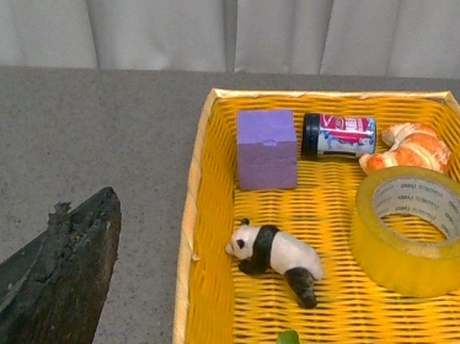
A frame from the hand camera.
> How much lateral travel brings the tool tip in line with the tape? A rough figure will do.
Right by 10 centimetres
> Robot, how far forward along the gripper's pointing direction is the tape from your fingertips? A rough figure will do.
19 centimetres
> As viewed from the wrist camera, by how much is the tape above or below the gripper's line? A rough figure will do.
Down by 23 centimetres
